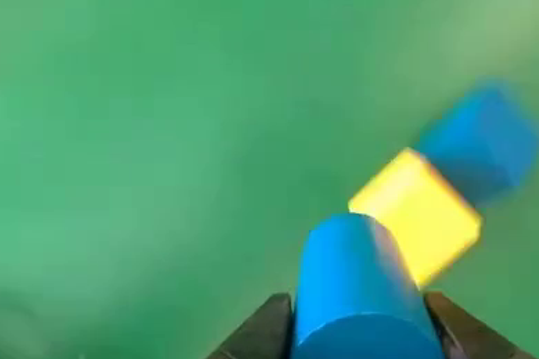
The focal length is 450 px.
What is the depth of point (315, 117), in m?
0.170
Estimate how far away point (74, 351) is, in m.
0.202
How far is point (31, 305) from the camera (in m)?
0.197
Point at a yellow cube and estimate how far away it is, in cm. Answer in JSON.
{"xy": [417, 215], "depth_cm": 14.7}
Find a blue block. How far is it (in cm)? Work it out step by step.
Pixel: (484, 139)
Opposite edges: (451, 110), (519, 183)
Size in the image = sqrt((519 - 451)**2 + (183 - 110)**2) = 100 px
Real size ~ 3.8 cm
Depth = focal length * real size / size in the image = 450 * 3.8 / 100 = 17.1 cm
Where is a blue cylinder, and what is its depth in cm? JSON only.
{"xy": [362, 331], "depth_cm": 7.7}
